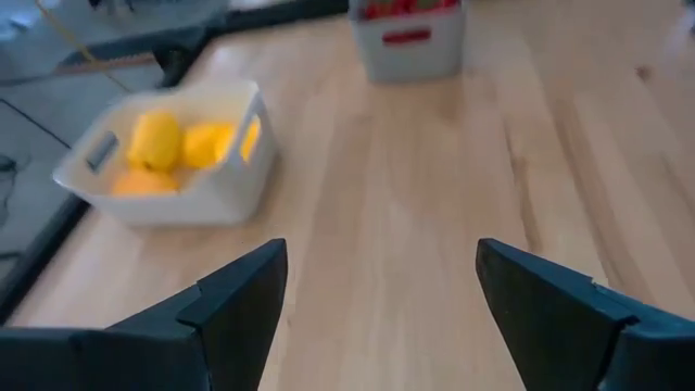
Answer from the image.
(1) Which direction and how far sideways to align the fingertips with the yellow fruit at (155,142)?
Solution: left: 0.216 meters
(2) How far do the fingertips need to slide left or right to match up with the white basket at (218,197)?
Solution: left: 0.133 meters
(3) How far does the hand need to go straight ahead to be even with the yellow fruit at (155,142)?
Solution: 0.269 meters
(4) Give the depth of the white basket at (218,197) relative to the camera.
Solution: 0.325 meters
